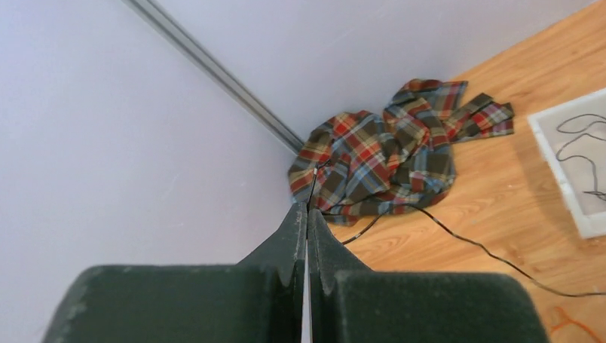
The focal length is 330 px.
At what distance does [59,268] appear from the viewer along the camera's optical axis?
331 mm

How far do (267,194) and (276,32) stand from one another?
324mm

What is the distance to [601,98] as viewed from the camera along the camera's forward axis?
0.43m

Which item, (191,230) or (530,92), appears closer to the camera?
(191,230)

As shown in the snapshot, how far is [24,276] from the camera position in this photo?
0.31 m

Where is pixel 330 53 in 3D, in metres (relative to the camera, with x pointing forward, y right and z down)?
(0.673, 0.057, -0.244)

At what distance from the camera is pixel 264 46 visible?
2.163 ft

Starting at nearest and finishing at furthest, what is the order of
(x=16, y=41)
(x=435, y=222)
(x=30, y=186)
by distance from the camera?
(x=30, y=186), (x=16, y=41), (x=435, y=222)

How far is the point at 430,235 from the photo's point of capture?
22.13 inches

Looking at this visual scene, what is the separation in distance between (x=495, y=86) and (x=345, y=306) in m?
0.74

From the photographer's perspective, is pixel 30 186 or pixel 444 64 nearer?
pixel 30 186

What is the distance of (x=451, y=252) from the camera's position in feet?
1.72

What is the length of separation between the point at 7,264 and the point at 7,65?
0.23 meters

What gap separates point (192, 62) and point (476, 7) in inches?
22.04

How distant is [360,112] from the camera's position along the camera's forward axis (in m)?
0.77

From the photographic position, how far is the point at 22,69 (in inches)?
15.12

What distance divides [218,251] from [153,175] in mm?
151

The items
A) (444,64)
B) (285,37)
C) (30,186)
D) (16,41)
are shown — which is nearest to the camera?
(30,186)

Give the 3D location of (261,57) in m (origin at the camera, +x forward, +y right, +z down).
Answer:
(0.677, -0.087, -0.236)

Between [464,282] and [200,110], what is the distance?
631 mm

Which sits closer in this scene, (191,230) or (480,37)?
(191,230)

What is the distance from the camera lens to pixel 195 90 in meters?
0.62

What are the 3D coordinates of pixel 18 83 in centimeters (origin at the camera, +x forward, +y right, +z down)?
(37.5, -32.6, -10.1)
